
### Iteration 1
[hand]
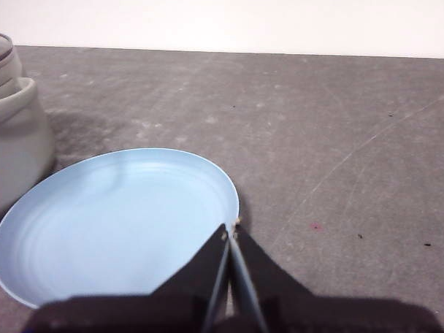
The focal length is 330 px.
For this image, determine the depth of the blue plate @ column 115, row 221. about 30.9 centimeters

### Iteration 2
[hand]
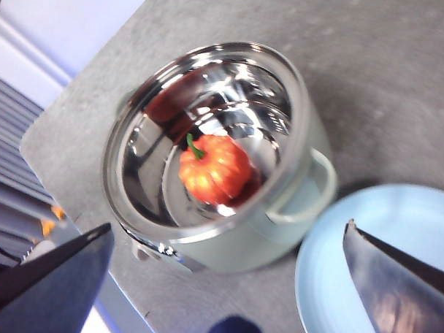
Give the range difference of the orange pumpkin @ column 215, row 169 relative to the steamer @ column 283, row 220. about 7.4 centimeters

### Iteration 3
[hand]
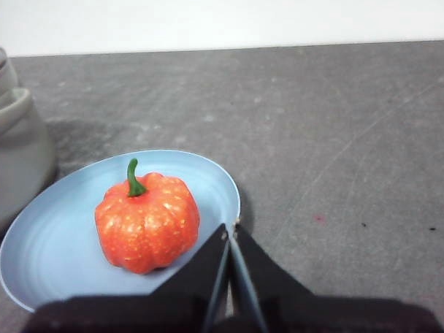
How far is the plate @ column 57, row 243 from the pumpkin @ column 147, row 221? about 11.9 centimeters
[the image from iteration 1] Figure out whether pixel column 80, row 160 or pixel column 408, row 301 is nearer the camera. pixel column 408, row 301
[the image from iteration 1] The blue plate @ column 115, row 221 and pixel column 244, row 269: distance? about 24.3 centimeters
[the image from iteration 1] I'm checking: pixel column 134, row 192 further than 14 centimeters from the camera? yes
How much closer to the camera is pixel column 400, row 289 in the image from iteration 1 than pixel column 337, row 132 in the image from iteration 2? 18.4 centimeters
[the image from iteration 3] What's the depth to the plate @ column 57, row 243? about 30.0 centimeters
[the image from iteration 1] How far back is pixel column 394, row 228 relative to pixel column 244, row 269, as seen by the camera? about 19.4 centimeters
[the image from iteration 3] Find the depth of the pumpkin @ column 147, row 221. about 23.4 centimeters
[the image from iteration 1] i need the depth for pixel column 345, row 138 about 41.5 centimeters
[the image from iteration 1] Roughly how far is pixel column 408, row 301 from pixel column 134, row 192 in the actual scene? about 25.9 centimeters
